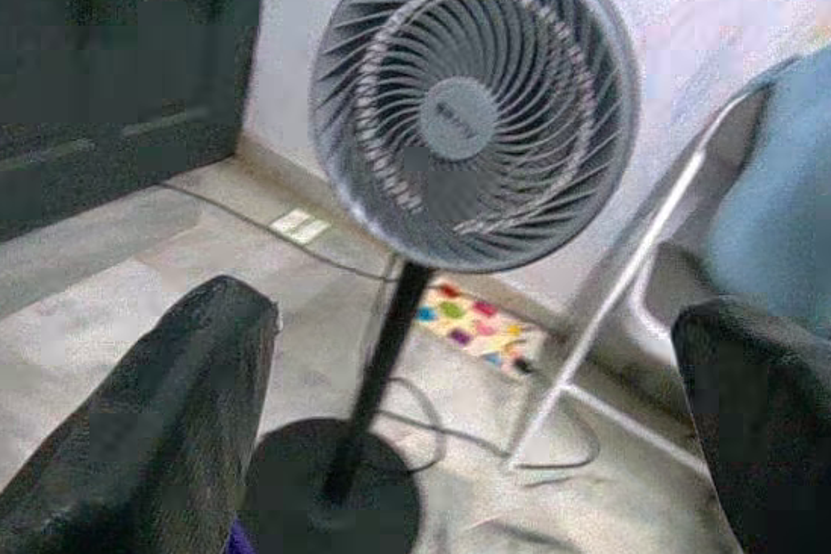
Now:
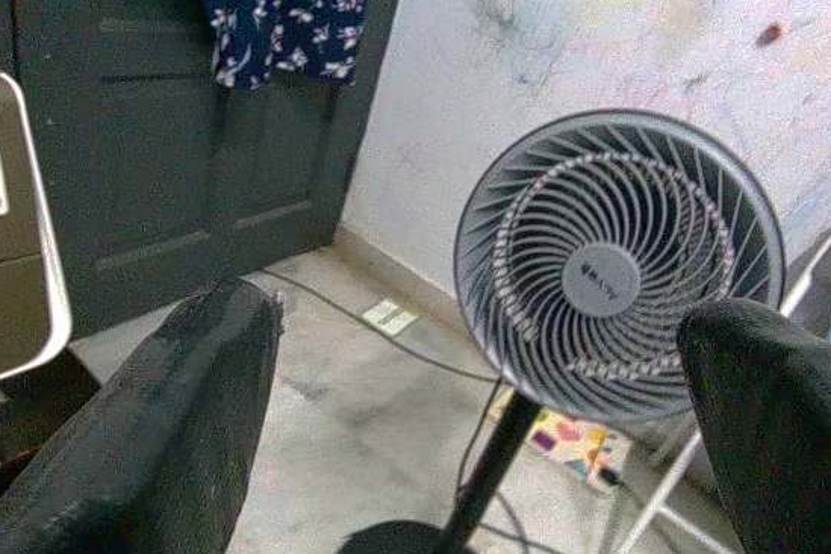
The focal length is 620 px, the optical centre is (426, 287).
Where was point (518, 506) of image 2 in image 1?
[434, 399]
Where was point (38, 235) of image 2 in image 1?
out of view
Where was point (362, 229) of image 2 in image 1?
[266, 138]
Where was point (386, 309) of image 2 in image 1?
[297, 219]
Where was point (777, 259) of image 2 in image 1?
[630, 82]
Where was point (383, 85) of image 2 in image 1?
out of view
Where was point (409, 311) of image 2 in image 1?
[321, 219]
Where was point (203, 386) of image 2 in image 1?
on the gripper
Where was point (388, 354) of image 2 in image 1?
[299, 262]
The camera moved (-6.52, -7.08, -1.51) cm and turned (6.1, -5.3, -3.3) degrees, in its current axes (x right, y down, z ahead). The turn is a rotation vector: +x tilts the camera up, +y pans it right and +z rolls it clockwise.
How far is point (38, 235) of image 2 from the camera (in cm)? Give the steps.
In image 1: out of view, so can't triangulate
Depth by eye ≈ 42.5 cm
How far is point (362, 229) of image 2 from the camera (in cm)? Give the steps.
In image 1: (266, 138)
Lens distortion: small
Without the rotation = (266, 138) rotated by (-6.1, 5.3, 3.3) degrees = (335, 201)
Shift in y = 201 - 229 = -28 px
Pixels from centre = 201 - 287 = -86 px
Depth = (focal length * move down - pixels from centre * move ahead) / shift = (620 * (-7.08) - (-86) * (-1.51)) / (-28) = (-4389.6 - 129.86) / (-28) = -4519.46 / (-28) = 161.4 cm
